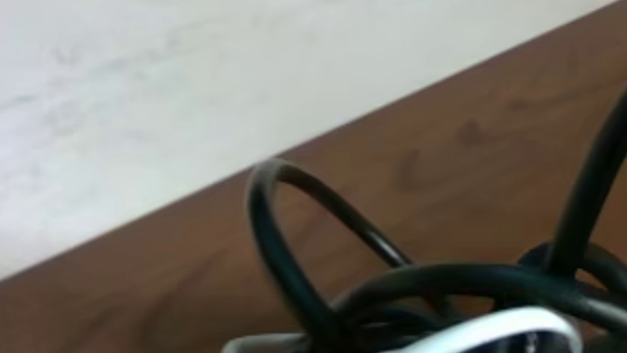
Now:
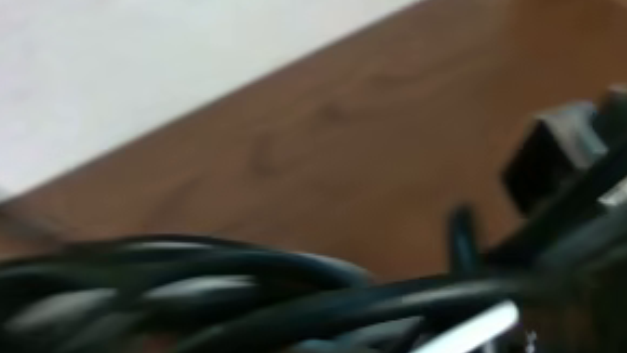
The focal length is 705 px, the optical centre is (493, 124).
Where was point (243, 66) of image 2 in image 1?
[393, 84]
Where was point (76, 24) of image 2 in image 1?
[259, 41]
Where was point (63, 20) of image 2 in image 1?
[250, 37]
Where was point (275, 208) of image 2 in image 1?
[420, 222]
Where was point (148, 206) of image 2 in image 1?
[306, 211]
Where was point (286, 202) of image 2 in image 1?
[430, 217]
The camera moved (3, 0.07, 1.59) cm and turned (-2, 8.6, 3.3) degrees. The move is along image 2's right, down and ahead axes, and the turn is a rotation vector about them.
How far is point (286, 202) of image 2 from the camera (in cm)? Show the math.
Match in image 1: (430, 217)
Lens distortion: small
Corrected for the turn = (430, 217) rotated by (2, -8.6, -3.3) degrees = (327, 201)
Shift in x = 327 - 286 = 41 px
Pixels from centre = 327 - 493 = -166 px
Depth = (focal length * move right - pixels from centre * move ahead) / shift = (705 * 3 - (-166) * 1.59) / 41 = (2115 - (-263.94)) / 41 = 2378.94 / 41 = 58.0 cm
